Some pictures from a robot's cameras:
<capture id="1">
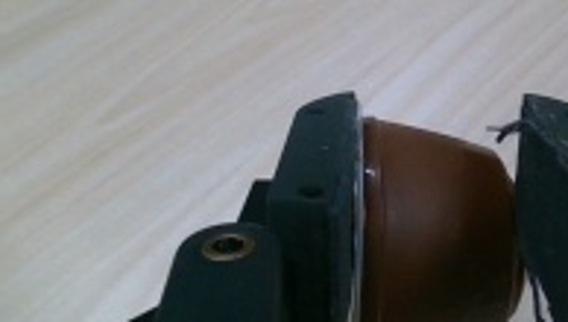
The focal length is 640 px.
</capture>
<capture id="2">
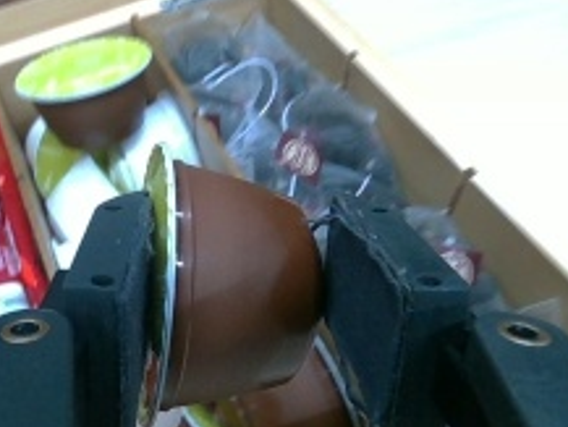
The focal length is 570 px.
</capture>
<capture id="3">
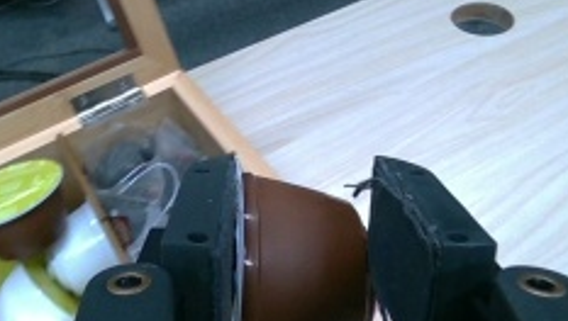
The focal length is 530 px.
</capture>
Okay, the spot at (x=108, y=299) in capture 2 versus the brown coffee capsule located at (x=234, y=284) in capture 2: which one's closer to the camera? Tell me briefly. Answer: the spot at (x=108, y=299) in capture 2
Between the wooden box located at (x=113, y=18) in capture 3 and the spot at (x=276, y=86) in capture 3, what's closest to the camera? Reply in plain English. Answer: The wooden box located at (x=113, y=18) in capture 3, by the look of it.
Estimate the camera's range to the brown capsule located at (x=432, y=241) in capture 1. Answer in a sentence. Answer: The brown capsule located at (x=432, y=241) in capture 1 sits about 9.4 cm away.
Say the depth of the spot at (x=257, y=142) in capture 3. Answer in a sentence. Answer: The depth is 37.5 cm.
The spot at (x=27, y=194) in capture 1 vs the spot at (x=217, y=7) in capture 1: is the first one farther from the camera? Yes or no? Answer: no
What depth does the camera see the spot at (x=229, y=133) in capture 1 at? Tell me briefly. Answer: 24.6 cm or so.
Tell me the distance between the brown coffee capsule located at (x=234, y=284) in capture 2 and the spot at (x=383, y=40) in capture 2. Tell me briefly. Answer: Straight line: 30.3 cm.
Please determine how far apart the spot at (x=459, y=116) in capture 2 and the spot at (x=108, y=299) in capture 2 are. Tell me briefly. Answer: Just about 28.7 cm.
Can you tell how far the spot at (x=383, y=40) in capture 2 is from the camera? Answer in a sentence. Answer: I'd estimate 36.4 cm.
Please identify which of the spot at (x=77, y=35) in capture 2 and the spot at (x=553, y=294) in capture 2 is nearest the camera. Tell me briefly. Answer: The spot at (x=553, y=294) in capture 2, it seems.
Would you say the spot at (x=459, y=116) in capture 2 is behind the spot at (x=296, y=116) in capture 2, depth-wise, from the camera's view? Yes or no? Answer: yes
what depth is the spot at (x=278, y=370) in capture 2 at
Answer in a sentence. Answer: The camera is 10.4 cm from the spot at (x=278, y=370) in capture 2.
